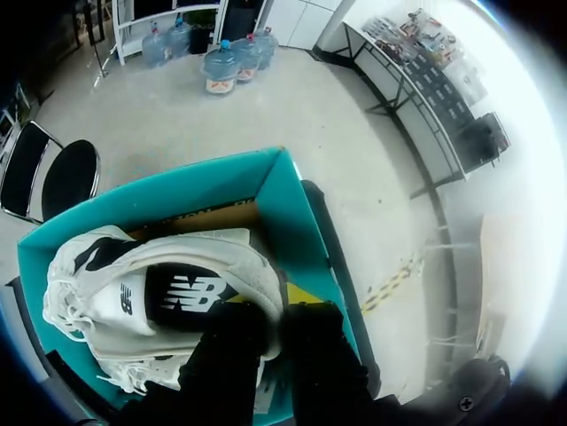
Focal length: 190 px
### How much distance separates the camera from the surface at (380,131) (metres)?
1.803 metres.

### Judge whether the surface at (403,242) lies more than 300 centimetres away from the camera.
No.

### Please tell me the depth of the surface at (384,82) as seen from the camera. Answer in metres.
1.847 metres.

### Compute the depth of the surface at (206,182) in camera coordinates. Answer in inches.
7.5 inches.

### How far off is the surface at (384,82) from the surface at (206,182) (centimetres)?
297.9 centimetres.

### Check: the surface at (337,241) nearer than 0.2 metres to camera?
No.

